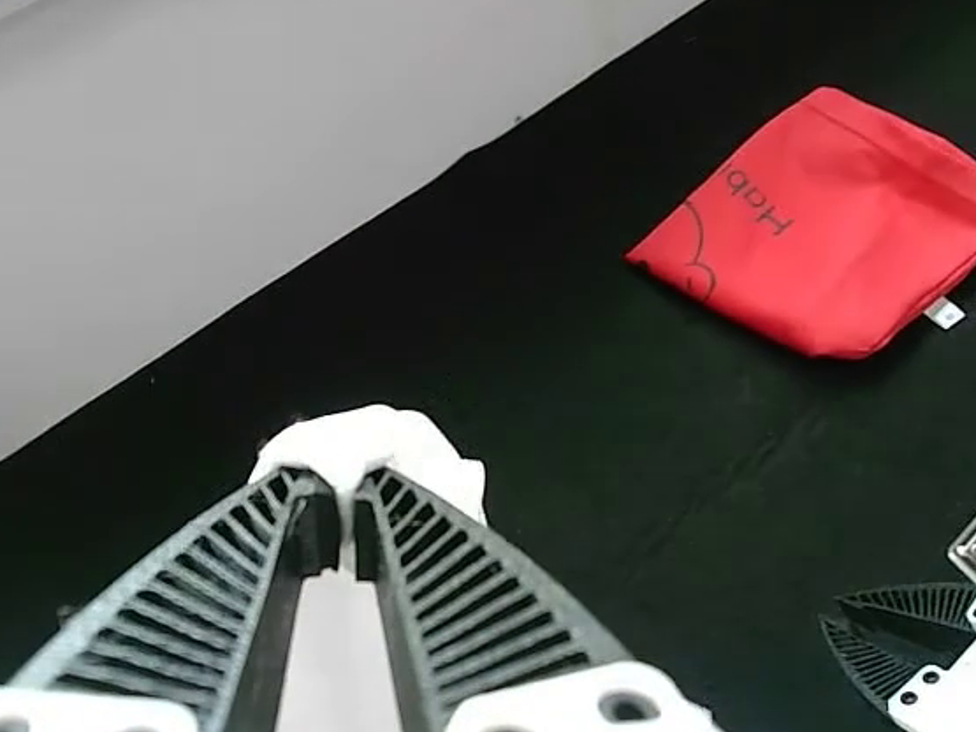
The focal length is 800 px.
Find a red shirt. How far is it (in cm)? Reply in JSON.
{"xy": [818, 240], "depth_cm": 51.3}
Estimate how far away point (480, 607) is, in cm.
9.1
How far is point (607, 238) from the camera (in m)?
0.588
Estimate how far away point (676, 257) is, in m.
0.542
